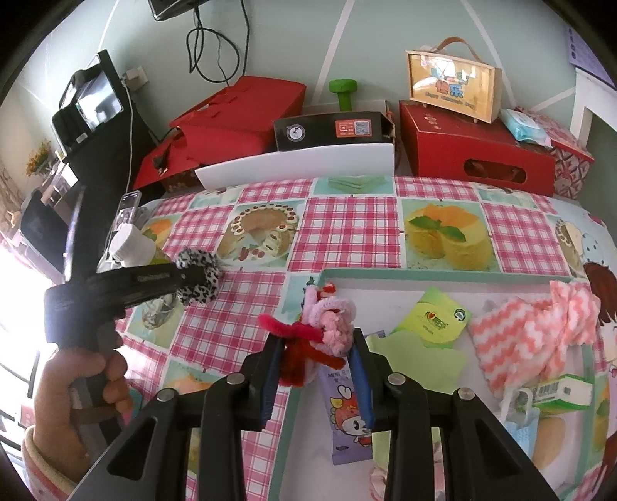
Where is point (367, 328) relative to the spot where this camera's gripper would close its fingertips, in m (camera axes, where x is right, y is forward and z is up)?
(0.048, 0.073, -0.014)

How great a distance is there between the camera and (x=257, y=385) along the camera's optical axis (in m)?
0.075

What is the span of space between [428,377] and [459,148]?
0.380 meters

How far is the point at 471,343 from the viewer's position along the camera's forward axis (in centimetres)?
16.7

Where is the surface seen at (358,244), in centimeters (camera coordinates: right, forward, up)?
(5.1, 26.1, 3.1)

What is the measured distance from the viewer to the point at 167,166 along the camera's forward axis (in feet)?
1.602

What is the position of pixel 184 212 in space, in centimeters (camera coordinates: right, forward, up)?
(-24.1, 38.9, 11.2)

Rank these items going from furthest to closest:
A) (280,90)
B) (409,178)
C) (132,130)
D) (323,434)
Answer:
(132,130)
(280,90)
(409,178)
(323,434)

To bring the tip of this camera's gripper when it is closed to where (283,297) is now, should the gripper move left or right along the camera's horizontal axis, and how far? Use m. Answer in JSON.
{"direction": "left", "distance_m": 0.032}

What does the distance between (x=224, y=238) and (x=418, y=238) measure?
0.844ft

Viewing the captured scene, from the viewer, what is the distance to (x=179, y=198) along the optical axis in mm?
429

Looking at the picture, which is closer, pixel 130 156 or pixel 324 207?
pixel 324 207

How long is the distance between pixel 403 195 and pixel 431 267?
0.117m

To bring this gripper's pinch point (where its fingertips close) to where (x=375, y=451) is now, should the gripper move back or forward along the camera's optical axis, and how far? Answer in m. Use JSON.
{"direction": "back", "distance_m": 0.019}

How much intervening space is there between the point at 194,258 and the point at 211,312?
2.71 inches

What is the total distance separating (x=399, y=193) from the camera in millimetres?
291

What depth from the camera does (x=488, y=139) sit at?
0.947ft

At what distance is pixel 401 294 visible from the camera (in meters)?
0.213

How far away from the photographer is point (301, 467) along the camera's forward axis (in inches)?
5.59

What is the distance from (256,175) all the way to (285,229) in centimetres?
18.6

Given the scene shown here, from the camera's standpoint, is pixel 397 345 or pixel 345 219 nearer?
pixel 397 345

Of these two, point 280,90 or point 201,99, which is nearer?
point 280,90

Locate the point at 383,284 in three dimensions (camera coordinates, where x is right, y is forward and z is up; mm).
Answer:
(66, 215, -12)

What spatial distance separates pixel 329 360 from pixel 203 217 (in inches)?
13.61

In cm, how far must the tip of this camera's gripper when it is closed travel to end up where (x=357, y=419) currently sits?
7.7

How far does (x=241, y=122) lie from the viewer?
14.41 inches

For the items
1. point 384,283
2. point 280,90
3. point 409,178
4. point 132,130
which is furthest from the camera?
point 132,130
